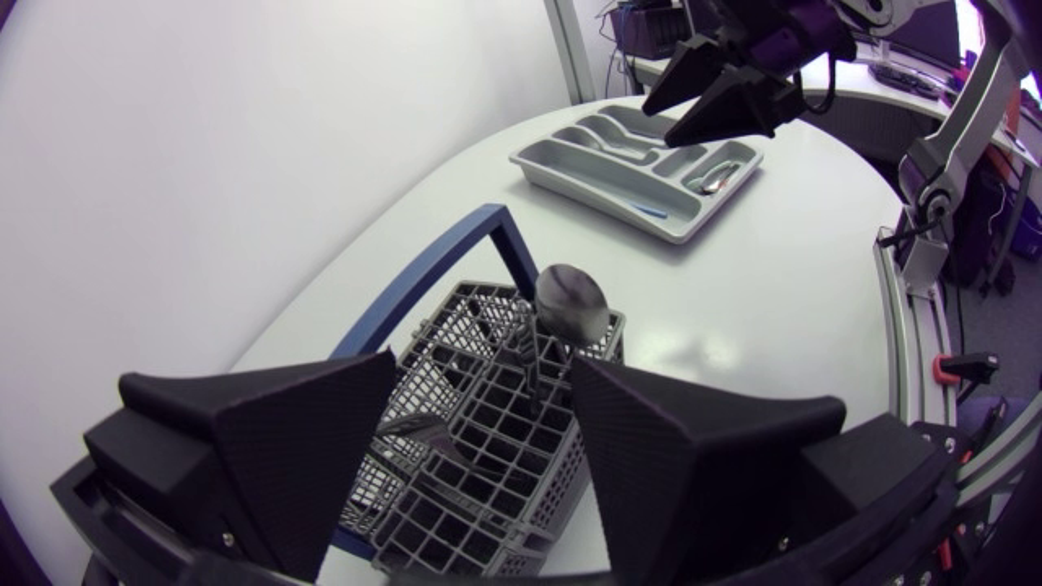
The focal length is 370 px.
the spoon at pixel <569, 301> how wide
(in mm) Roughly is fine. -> 41
